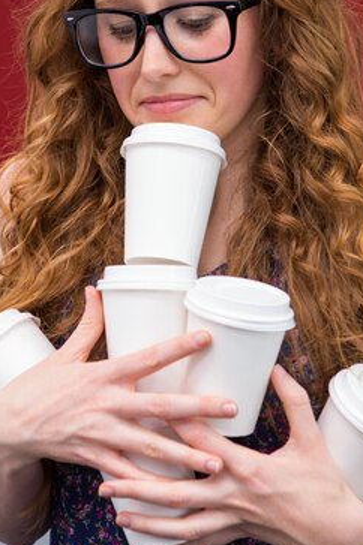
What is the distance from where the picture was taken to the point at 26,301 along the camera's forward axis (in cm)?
123

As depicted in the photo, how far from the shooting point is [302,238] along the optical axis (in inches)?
48.8

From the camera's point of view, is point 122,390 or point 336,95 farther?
point 336,95

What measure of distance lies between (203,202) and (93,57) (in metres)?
0.23

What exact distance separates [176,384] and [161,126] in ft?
0.85

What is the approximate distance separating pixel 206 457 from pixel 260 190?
38 centimetres

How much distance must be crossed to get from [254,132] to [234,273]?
0.18m

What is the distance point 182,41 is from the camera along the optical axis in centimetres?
114

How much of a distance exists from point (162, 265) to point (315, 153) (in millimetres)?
291

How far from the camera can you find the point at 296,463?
41.0 inches

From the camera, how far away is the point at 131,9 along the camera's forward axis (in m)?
1.17

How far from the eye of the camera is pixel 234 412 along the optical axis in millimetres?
1003

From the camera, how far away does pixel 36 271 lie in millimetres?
1275

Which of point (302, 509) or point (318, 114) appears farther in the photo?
point (318, 114)

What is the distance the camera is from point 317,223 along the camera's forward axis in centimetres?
124

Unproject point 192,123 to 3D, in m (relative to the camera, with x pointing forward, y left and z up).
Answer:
(1.16, -0.01, 0.16)

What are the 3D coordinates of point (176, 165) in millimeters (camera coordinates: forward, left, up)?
(1104, 5, 108)

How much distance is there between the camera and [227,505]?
1.04m

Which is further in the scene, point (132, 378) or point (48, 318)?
point (48, 318)

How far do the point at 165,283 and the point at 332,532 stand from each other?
29 centimetres

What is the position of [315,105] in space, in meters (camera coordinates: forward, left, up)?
(1.26, -0.15, 0.19)
